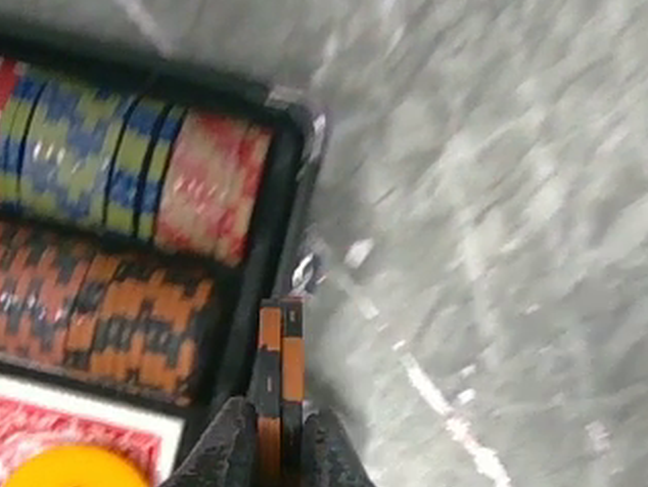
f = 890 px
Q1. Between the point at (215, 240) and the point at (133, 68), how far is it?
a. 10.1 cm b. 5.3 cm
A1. b

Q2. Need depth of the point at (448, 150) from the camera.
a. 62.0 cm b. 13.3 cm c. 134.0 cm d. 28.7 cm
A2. d

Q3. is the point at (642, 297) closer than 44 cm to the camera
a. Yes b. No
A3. a

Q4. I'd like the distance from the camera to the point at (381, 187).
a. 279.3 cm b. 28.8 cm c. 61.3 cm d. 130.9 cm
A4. b

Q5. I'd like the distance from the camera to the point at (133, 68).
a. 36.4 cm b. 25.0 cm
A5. b

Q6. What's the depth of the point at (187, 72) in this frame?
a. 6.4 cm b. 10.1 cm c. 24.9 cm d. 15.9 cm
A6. c

